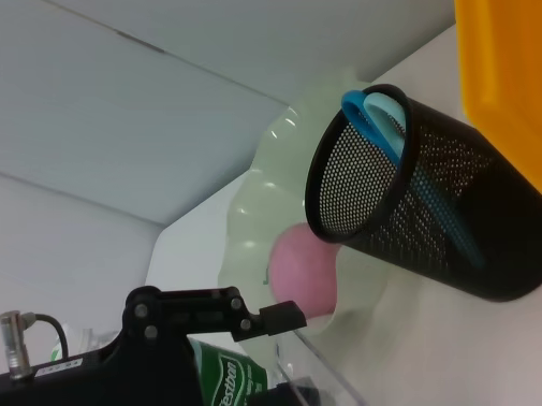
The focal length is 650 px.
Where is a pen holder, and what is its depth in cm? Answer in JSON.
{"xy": [354, 179], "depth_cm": 35.7}
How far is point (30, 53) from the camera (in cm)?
62.9
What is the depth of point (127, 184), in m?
0.85
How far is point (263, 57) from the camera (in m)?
0.56
